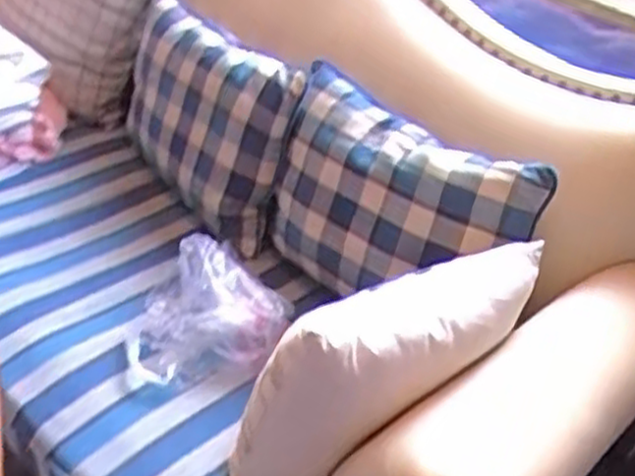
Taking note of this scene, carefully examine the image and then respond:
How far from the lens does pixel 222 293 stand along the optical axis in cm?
115.0

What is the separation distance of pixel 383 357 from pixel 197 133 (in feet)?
2.254

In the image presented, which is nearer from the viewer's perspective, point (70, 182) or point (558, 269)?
point (558, 269)

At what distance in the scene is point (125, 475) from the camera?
3.399 ft

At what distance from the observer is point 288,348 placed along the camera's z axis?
31.19 inches

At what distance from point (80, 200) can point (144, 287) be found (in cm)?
33.3

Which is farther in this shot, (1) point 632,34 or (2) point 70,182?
(2) point 70,182

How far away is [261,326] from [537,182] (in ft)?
1.460

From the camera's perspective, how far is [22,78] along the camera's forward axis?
5.137ft

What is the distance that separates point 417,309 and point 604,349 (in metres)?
0.271

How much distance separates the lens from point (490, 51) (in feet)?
4.029

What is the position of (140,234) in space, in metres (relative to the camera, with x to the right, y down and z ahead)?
(-0.324, -0.006, 1.418)

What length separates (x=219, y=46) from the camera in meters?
1.313

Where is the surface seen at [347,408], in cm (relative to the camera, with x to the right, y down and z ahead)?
(3.1, 17.4, 78.5)

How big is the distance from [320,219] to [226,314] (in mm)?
211

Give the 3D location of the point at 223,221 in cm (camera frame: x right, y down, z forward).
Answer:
(-16.5, -2.8, 135.8)

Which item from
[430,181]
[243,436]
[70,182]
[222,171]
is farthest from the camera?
[70,182]

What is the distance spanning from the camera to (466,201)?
1033 millimetres

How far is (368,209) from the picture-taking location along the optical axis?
113.2 cm

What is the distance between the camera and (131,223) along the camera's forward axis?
1446 millimetres

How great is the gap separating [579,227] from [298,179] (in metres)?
0.439

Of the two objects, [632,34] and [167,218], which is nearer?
[632,34]

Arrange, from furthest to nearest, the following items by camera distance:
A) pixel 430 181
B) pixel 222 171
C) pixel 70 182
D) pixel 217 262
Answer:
pixel 70 182, pixel 222 171, pixel 217 262, pixel 430 181
